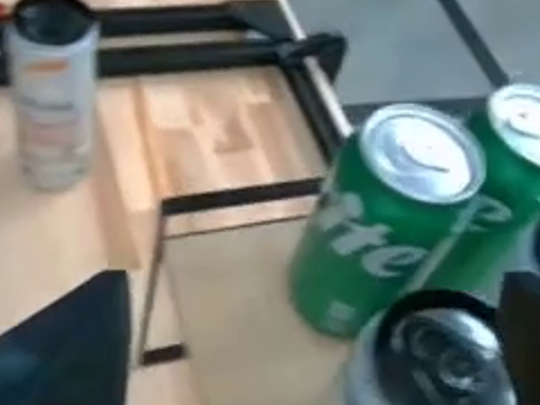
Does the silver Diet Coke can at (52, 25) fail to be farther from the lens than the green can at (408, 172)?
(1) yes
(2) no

2

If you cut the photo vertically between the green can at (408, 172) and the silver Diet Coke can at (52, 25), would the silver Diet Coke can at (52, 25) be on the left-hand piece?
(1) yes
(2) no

1

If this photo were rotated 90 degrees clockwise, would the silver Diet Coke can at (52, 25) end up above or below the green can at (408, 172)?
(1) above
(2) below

1

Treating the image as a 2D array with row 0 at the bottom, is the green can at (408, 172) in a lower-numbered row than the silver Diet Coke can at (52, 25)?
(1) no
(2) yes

2

